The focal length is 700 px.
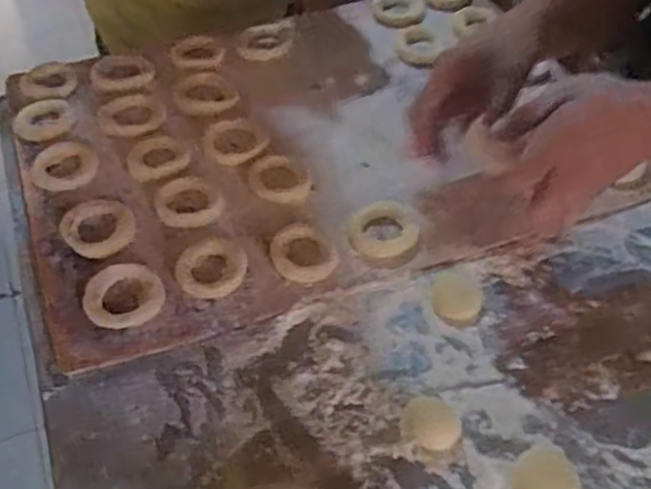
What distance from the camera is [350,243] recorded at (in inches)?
24.61

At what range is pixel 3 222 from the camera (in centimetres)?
184.2

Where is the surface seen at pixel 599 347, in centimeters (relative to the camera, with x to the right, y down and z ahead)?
(22.2, 8.4, 56.8)

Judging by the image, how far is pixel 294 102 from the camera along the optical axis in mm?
761

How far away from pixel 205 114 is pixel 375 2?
30.0cm

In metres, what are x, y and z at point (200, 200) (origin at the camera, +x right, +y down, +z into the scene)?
(-0.118, -0.041, 0.653)

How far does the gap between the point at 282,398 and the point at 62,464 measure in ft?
0.54

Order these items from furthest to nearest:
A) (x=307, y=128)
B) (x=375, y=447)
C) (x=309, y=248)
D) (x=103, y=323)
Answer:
(x=307, y=128) → (x=309, y=248) → (x=103, y=323) → (x=375, y=447)

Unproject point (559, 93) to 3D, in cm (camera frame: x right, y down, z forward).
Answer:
(18.0, -11.5, 54.6)

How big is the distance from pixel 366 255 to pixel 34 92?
1.395ft

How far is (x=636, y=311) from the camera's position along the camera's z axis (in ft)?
1.94

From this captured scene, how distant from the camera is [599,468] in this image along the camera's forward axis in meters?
0.50

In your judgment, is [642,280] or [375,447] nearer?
[375,447]

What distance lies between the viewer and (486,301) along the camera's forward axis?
598mm

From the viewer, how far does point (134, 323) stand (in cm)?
55.7

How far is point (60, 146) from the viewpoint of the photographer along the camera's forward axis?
703 millimetres

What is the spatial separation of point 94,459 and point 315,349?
0.19 m

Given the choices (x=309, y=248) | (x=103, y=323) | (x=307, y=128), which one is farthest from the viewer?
(x=307, y=128)

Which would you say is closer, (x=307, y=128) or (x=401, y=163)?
(x=401, y=163)

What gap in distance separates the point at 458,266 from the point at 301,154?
198 millimetres

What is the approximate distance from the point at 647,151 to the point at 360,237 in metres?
0.24

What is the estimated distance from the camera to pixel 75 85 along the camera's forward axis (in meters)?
0.78

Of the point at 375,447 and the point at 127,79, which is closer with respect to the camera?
the point at 375,447
